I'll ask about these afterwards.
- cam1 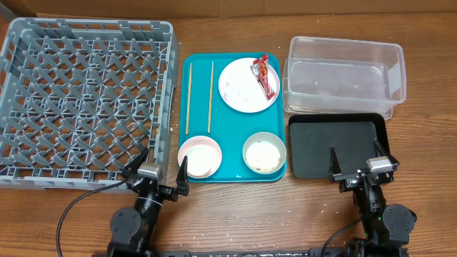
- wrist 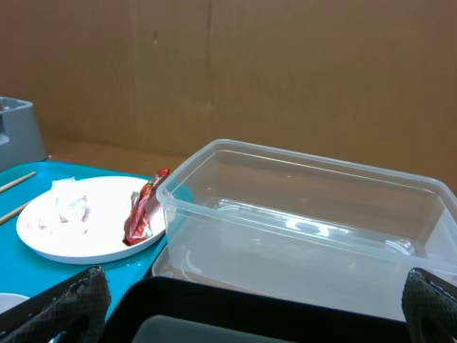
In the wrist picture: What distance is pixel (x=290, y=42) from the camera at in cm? 52.8 cm
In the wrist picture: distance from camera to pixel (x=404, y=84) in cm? 51.3 cm
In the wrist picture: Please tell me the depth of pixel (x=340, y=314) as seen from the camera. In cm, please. 26.4 cm
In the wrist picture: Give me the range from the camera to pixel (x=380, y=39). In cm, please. 49.4 cm
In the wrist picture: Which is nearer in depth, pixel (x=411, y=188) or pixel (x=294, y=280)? pixel (x=294, y=280)
